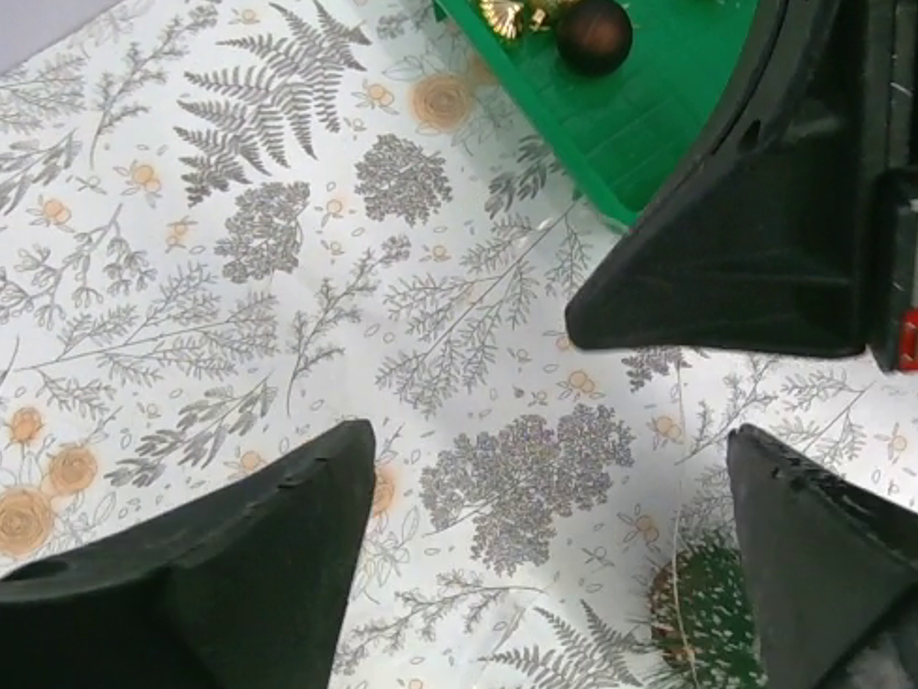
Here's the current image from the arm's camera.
> Quick check: is the dark ball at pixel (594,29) less than 10 cm wide?
yes
> What should the robot do to move the dark ball at pixel (594,29) to where the green tray at pixel (618,130) is? Give the distances along the camera's left/right, up/down and forward/back.
right: 2 cm / down: 5 cm / forward: 4 cm
